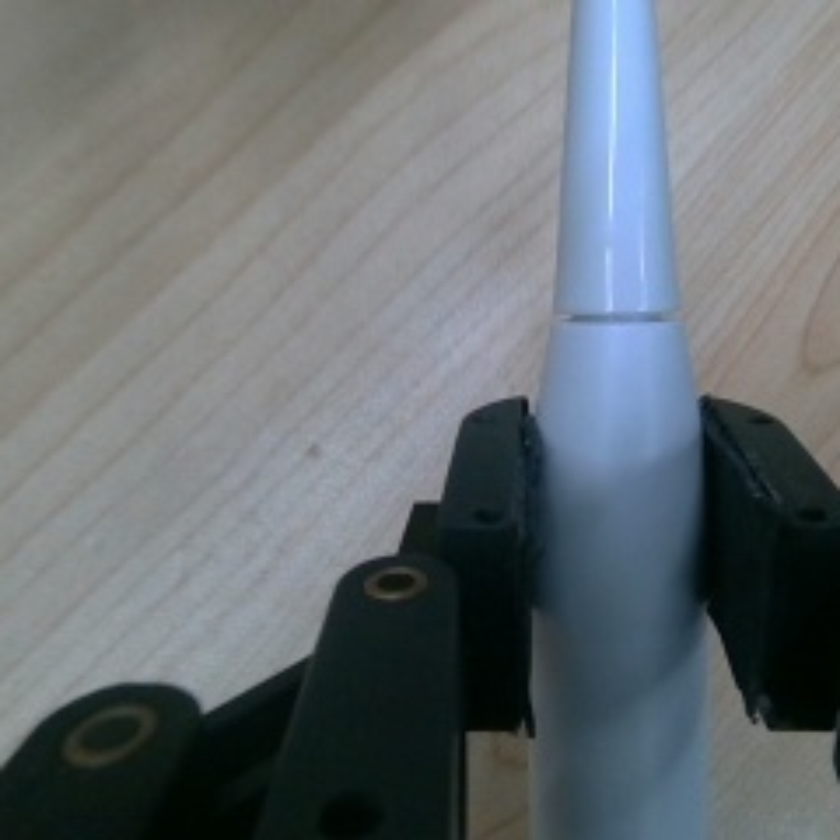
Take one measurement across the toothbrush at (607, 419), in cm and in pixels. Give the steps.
Actual size ≈ 2.0 cm
Edges: (537, 419), (698, 419)
Size in pixels = 698 - 537 = 161 px
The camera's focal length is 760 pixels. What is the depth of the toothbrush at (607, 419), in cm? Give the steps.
Distance from the camera = focal length · actual size / size in pixels = 760 · 2.0 / 161 = 9.4 cm
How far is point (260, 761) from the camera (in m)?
0.07
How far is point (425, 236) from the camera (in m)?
0.16
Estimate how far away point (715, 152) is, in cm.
16.4
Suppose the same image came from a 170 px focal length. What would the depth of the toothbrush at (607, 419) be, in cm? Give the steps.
Distance from the camera = focal length · actual size / size in pixels = 170 · 2.0 / 161 = 2.1 cm
